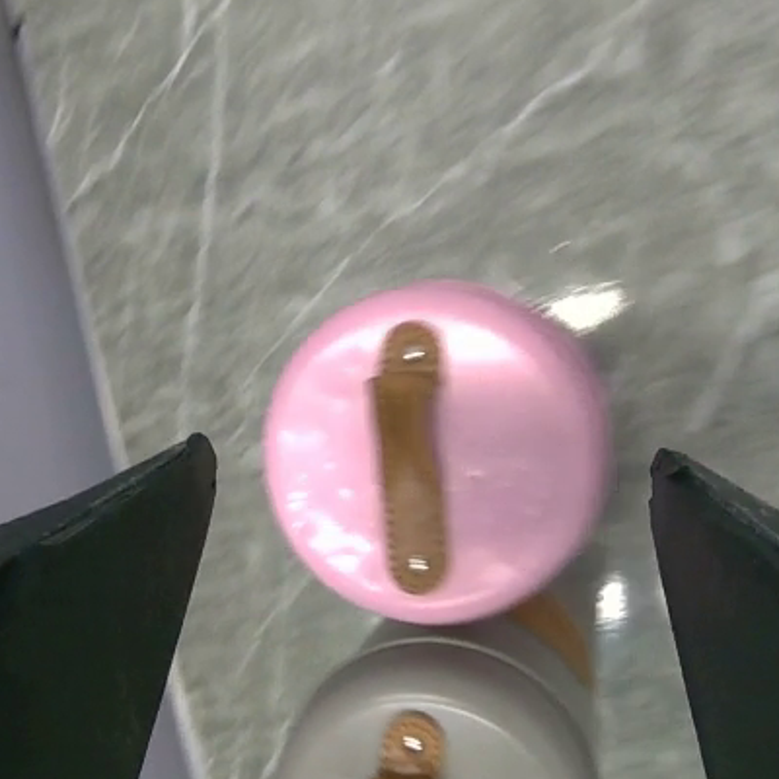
Gripper needs to go left or right to reach the tan leather strap at [406, 388]?
(a) right
(b) left
=> b
Please check if the fingers are aligned to the lid at [439, 441] within 1 in.
(a) No
(b) Yes
=> a
Compute the distance along the gripper's forward axis from the finger tips to the tan leather strap at [406, 388].
(a) 2 in
(b) 4 in
=> a
Would the hand remain short of the lid at [439, 441] following a 4 in forward move along its axis?
(a) Yes
(b) No
=> b
